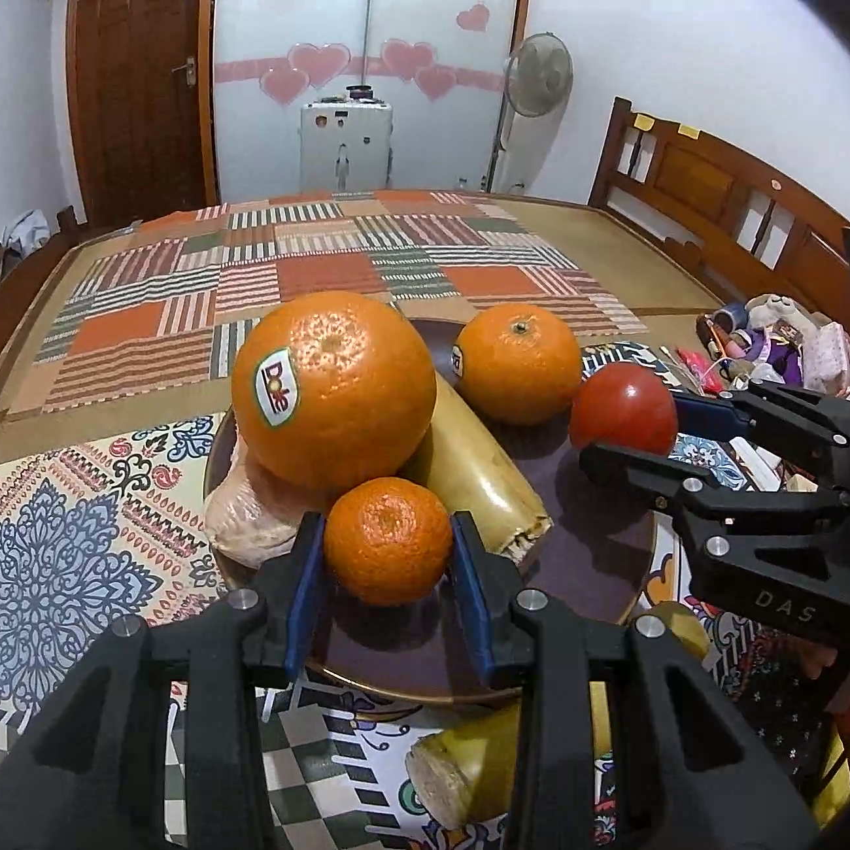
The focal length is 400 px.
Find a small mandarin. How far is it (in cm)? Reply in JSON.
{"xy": [388, 540], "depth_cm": 10.2}
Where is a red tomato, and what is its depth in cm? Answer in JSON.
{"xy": [622, 406], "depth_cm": 13.0}
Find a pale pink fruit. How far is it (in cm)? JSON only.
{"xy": [246, 517], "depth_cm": 12.3}
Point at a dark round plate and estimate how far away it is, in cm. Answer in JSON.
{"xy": [586, 524], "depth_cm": 15.5}
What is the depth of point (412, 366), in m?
0.12
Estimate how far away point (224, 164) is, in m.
1.48
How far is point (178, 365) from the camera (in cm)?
49.7
